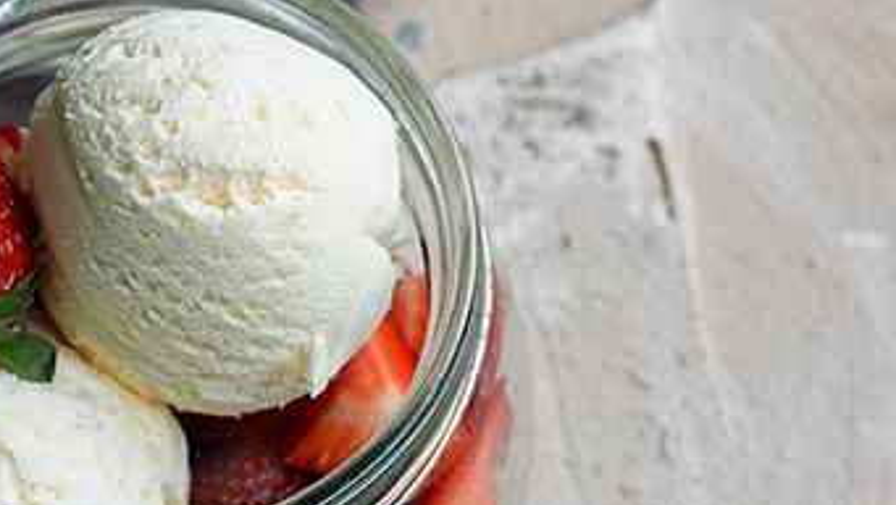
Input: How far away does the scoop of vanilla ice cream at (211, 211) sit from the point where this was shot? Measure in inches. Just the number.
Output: 15.2
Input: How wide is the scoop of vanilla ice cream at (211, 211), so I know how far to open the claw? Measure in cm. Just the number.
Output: 4.6
